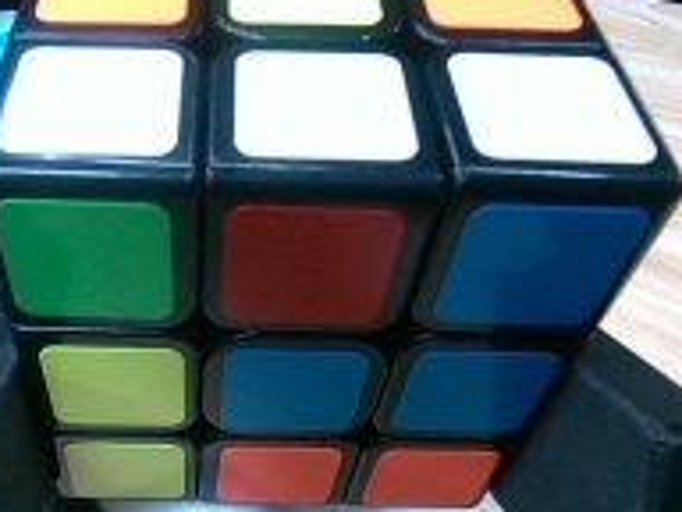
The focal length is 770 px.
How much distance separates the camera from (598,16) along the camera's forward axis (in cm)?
46.2

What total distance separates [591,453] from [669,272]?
232 mm

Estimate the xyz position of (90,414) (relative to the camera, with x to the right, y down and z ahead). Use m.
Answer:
(-0.025, 0.016, 0.075)

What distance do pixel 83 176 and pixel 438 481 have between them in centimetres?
5.8

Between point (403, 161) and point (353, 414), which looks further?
point (353, 414)

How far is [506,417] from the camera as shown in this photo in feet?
0.272

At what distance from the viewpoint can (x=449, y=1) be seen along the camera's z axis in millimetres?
71

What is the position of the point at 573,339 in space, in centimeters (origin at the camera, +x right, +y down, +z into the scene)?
(2.0, 0.8, 7.4)

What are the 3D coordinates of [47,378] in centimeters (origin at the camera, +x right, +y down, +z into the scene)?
(-2.8, 1.2, 6.9)

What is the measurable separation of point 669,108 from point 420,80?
345 millimetres

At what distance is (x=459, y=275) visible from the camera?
0.065m

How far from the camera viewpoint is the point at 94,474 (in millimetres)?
83

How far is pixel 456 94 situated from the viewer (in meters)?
0.063

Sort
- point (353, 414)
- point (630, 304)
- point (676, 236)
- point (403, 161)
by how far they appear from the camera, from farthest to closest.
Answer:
point (676, 236) → point (630, 304) → point (353, 414) → point (403, 161)

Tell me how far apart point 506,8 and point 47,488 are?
6.7cm

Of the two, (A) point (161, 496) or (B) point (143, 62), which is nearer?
(B) point (143, 62)

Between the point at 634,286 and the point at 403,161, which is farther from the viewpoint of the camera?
the point at 634,286

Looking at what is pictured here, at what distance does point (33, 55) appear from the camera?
0.060 m

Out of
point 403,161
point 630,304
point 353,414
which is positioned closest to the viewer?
point 403,161

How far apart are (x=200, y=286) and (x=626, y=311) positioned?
23.8cm

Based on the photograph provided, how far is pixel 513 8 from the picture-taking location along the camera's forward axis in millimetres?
72

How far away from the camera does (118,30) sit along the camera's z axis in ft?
0.207
